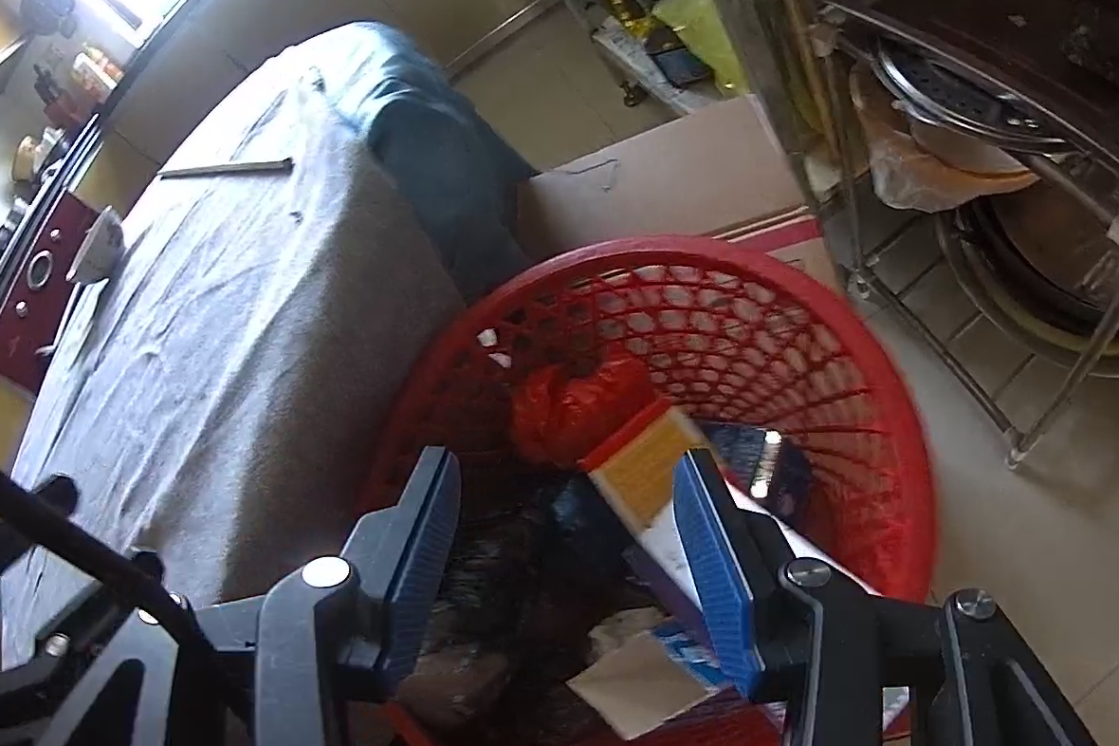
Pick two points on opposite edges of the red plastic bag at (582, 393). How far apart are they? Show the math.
Physical size ≈ 7.3 cm
Edge pixels: (516, 450), (629, 354)
Size in pixels = √((629 - 516)² + (450 - 354)²) = 148 px
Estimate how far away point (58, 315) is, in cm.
89.0
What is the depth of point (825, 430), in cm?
23.8
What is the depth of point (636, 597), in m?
0.243
